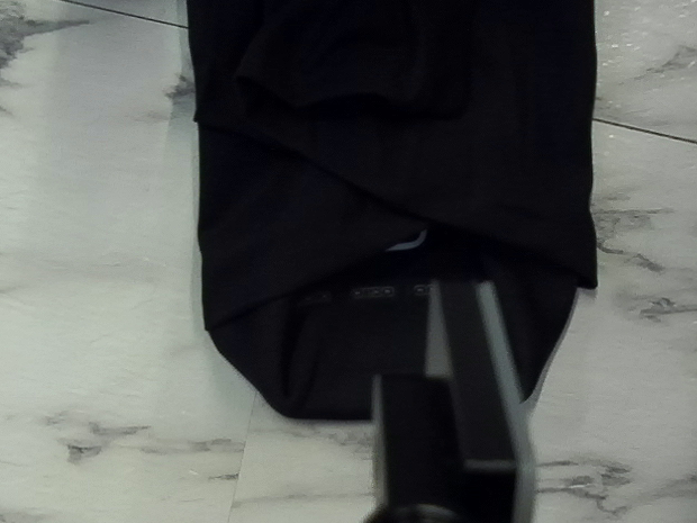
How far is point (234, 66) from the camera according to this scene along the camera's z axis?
1.707 ft

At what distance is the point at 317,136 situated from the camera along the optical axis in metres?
0.52

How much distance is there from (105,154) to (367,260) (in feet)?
0.42

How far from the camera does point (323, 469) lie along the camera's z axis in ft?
1.93

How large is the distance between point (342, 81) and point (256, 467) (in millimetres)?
198

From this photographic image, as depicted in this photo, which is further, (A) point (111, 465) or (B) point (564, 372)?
(B) point (564, 372)

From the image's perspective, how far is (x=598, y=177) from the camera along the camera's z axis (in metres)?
0.59

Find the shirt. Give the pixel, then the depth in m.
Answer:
(388,110), 0.517 m

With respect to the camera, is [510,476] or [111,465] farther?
[111,465]

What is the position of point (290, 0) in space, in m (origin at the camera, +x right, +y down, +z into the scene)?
(-0.025, -0.112, 0.513)

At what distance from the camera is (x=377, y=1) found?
502mm

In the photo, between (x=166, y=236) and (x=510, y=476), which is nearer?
(x=510, y=476)

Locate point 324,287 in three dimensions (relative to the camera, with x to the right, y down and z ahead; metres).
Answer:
(-0.011, 0.012, 0.550)

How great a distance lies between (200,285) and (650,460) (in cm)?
25.7

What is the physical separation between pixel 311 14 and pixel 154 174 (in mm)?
103

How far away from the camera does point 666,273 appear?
606mm

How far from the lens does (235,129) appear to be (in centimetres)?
52.6

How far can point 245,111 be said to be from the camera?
52.0cm
